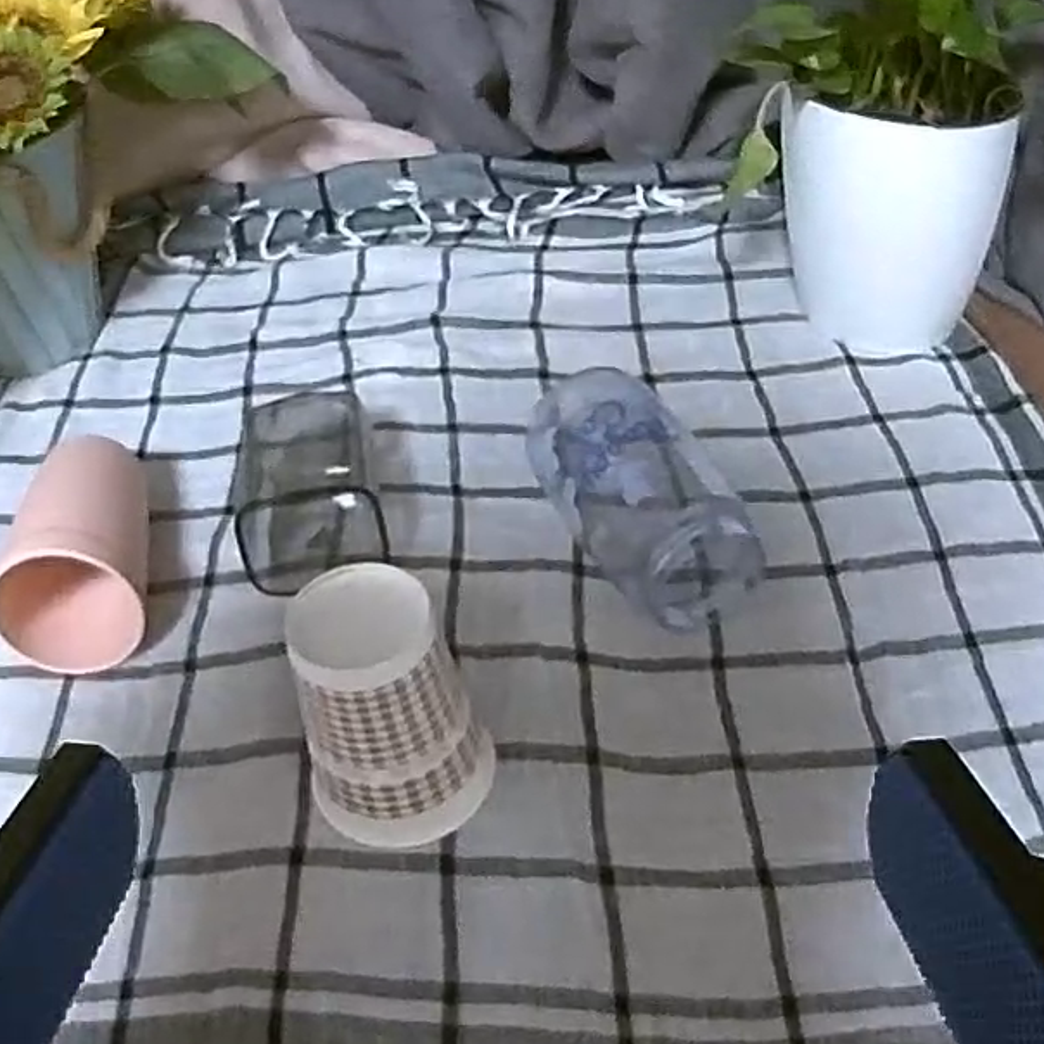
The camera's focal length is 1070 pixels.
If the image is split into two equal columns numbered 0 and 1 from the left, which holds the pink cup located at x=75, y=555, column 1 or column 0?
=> column 0
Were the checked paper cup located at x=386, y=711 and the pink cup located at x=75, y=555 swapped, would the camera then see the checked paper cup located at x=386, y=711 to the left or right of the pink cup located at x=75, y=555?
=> left
